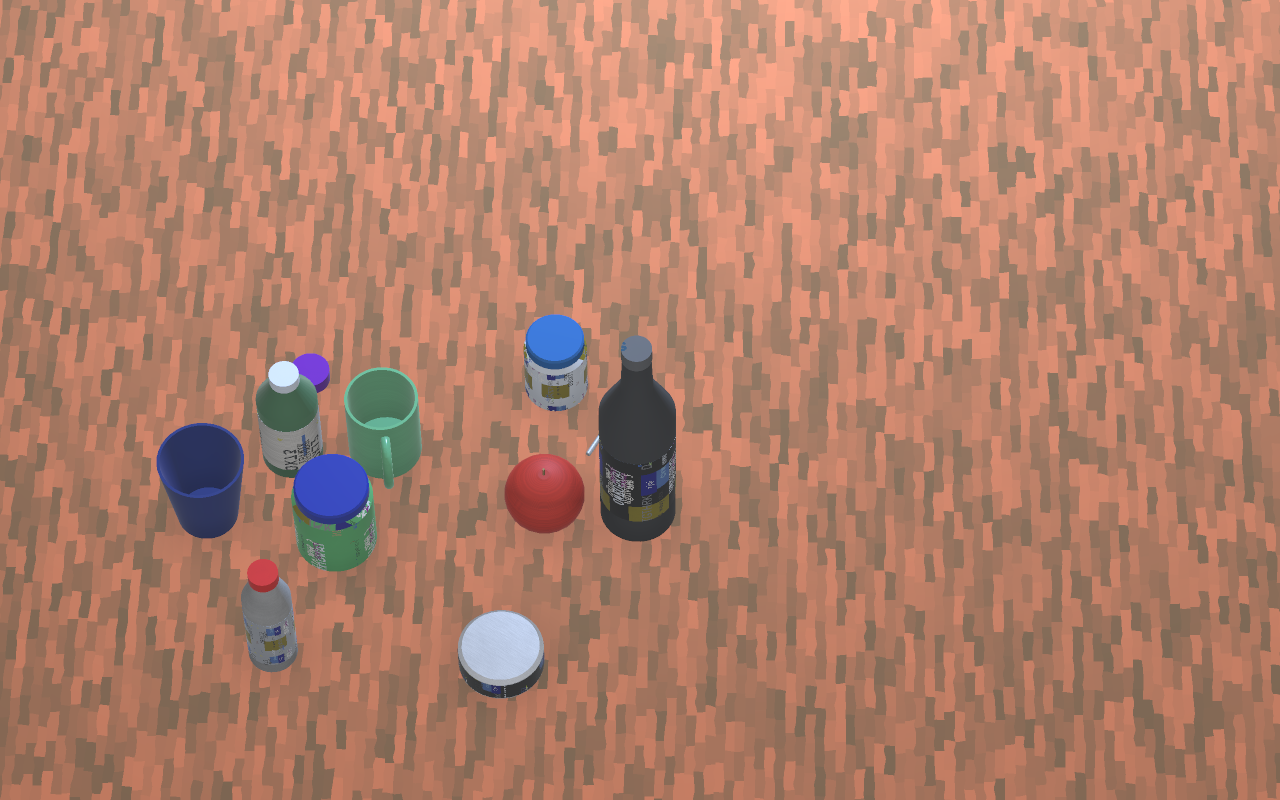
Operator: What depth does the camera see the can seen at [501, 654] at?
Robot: 16.2 ft
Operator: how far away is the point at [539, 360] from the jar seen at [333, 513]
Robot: 0.9 ft
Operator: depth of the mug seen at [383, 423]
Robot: 16.8 ft
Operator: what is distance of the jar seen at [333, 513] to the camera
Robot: 16.3 ft
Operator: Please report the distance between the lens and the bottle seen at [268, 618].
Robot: 16.0 ft
